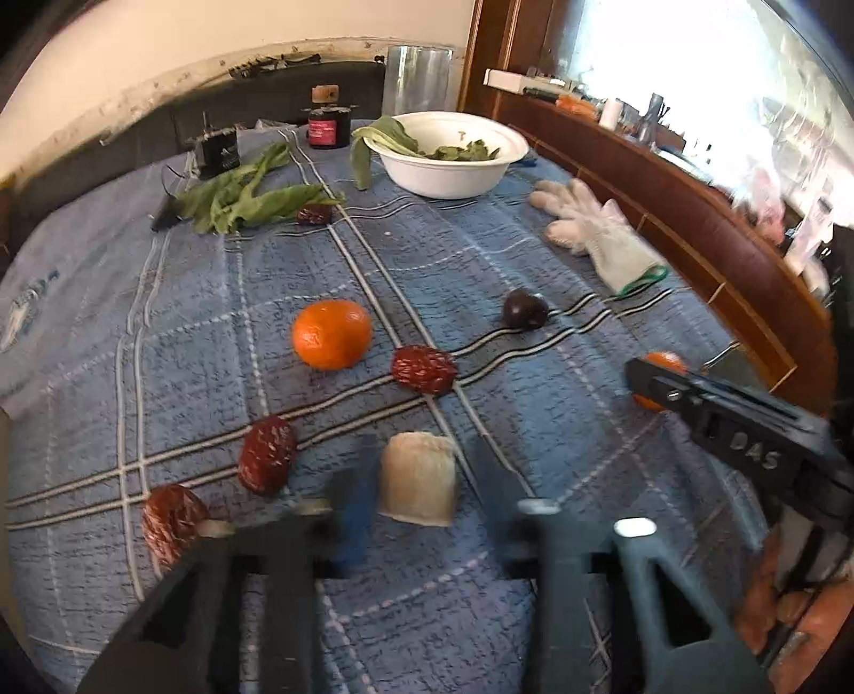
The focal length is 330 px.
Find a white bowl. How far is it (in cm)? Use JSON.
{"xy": [434, 128], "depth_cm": 28.9}
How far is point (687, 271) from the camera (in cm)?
43.1
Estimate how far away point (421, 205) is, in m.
0.25
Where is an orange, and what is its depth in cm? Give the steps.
Pixel: (330, 333)
Edge pixels: (292, 334), (371, 334)
Size in the image = 371 − 292 = 79 px
True size ≈ 3.5 cm
Depth = focal length × true size ÷ size in the image = 330 × 3.5 ÷ 79 = 14.6 cm
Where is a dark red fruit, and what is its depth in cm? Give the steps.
Pixel: (425, 369)
Edge pixels: (393, 359), (453, 379)
Size in the image = √((453 − 393)² + (379 − 359)²) = 63 px
True size ≈ 2.8 cm
Depth = focal length × true size ÷ size in the image = 330 × 2.8 ÷ 63 = 14.7 cm
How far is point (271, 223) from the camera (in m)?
0.22
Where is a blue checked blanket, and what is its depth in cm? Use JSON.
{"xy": [170, 340], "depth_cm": 14.2}
